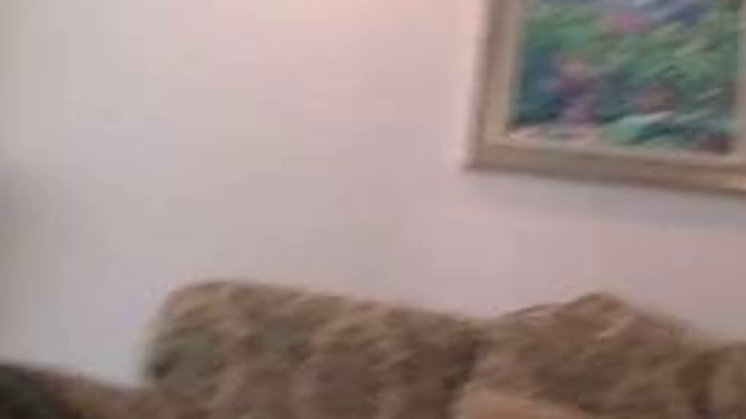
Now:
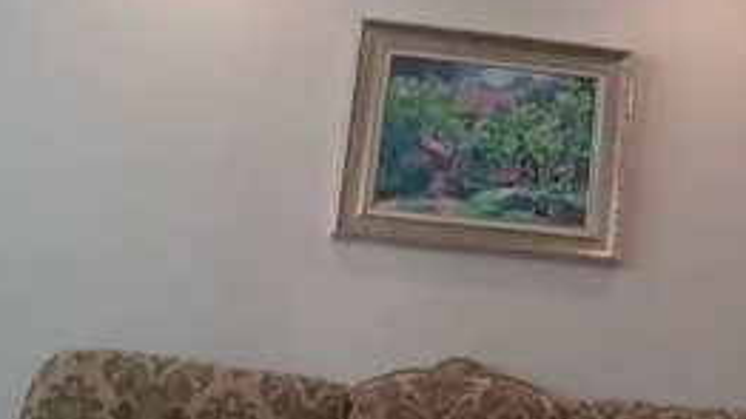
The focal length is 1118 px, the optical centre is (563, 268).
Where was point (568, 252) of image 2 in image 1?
[715, 182]
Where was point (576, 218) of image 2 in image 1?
[725, 145]
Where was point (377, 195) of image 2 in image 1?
[511, 122]
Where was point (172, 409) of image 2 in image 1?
[296, 342]
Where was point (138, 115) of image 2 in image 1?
[268, 42]
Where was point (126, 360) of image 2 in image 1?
[251, 292]
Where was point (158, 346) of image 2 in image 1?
[285, 278]
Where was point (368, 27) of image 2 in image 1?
out of view
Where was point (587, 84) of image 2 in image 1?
[738, 1]
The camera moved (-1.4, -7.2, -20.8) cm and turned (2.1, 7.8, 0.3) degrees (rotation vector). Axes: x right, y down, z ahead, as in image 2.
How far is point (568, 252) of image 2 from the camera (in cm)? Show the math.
In image 1: (715, 182)
Lens distortion: small
Without the rotation = (715, 182) rotated by (-2.1, -7.8, -0.3) degrees = (561, 223)
Shift in y = 223 − 252 = -29 px
Pixels from centre = 223 − 268 = -45 px
Depth = (focal length × move down − pixels from centre × move ahead) / shift = (1118 × (-7.2) − (-45) × (-20.8)) / (-29) = (-8049.6 − 936) / (-29) = -8985.6 / (-29) = 309.8 cm
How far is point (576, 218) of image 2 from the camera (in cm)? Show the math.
In image 1: (725, 145)
Lens distortion: small
Without the rotation = (725, 145) rotated by (-2.1, -7.8, -0.3) degrees = (571, 187)
Shift in y = 187 − 218 = -31 px
Pixels from centre = 187 − 268 = -81 px
Depth = (focal length × move down − pixels from centre × move ahead) / shift = (1118 × (-7.2) − (-81) × (-20.8)) / (-31) = (-8049.6 − 1684.8) / (-31) = -9734.4 / (-31) = 314.0 cm
